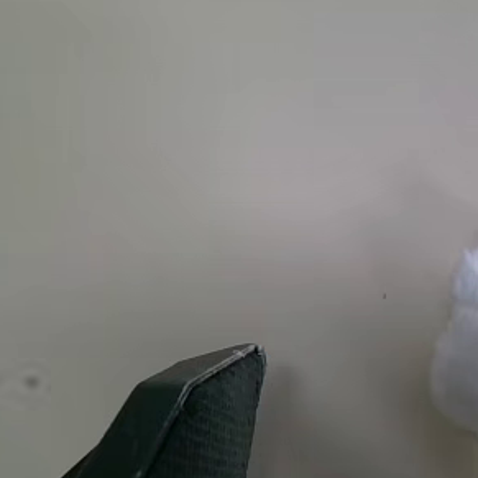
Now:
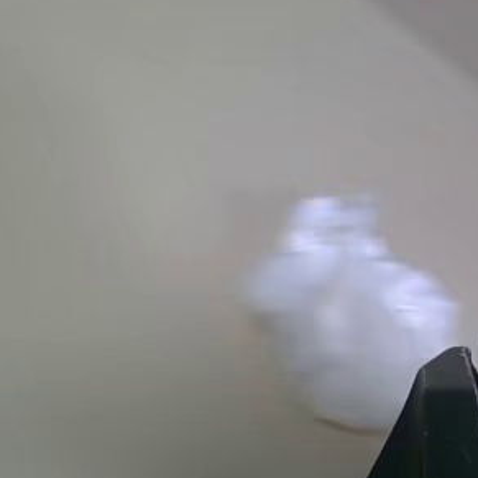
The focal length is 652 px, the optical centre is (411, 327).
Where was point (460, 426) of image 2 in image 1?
on the gripper
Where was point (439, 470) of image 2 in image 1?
on the gripper
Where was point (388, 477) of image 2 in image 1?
on the gripper
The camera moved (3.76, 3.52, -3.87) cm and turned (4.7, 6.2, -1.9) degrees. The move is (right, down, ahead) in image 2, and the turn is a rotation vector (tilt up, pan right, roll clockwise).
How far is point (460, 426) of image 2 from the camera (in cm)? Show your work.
In image 1: it moves with the camera, so can't triangulate
Estimated depth: about 7.1 cm
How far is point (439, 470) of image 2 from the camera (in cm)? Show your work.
In image 1: it moves with the camera, so can't triangulate
Estimated depth: about 6.5 cm
